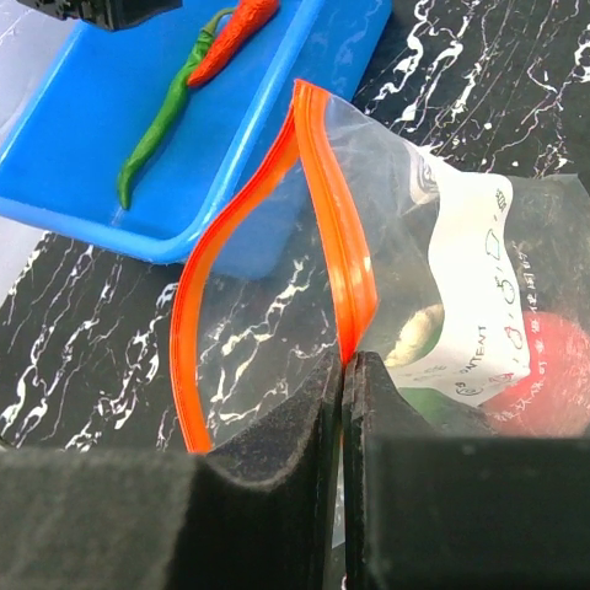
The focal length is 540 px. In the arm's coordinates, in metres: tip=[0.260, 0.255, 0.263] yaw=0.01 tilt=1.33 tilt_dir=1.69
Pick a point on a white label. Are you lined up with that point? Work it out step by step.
White label: at (475, 295)
Going straight down, the gripper lands at: (508, 466)
Error right in the picture ≈ 0.028 m (measured parallel to the ground, though from here the point appears left of the landing spot)
Error up in the picture ≈ 0.034 m
Picture right, in the arm's axes = (cos(yaw), sin(yaw)) = (cos(0.01), sin(0.01)) = (1.000, 0.010)
Picture up, in the arm's axes = (-sin(yaw), cos(yaw)) = (-0.010, 1.000)
Move = error right × picture right + error up × picture up = 0.028 × (1.000, 0.010) + 0.034 × (-0.010, 1.000) = (0.028, 0.034) m
Goal = tip + move = (0.260, 0.255) + (0.028, 0.034) = (0.288, 0.289) m
Length of the move = √(0.028² + 0.034²) = 0.044 m
Lined up (within 0.02 m)? 0.044 ≥ 0.02, so no
